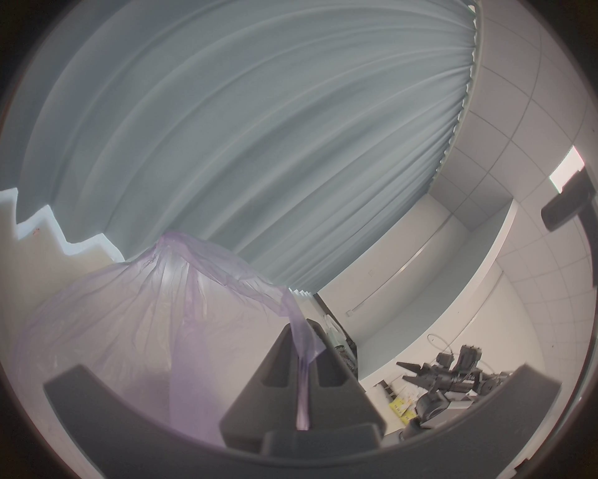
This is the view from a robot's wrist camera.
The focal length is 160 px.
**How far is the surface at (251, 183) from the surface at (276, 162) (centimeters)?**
Close to 10.3 cm.

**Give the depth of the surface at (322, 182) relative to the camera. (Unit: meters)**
The surface at (322, 182) sits about 0.666 m away.

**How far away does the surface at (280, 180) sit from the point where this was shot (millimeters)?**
It's roughly 597 mm from the lens.

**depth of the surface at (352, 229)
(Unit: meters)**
Approximately 1.376 m.

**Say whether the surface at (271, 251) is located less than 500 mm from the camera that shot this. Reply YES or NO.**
NO

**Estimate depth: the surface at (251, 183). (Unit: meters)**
Close to 0.482 m.

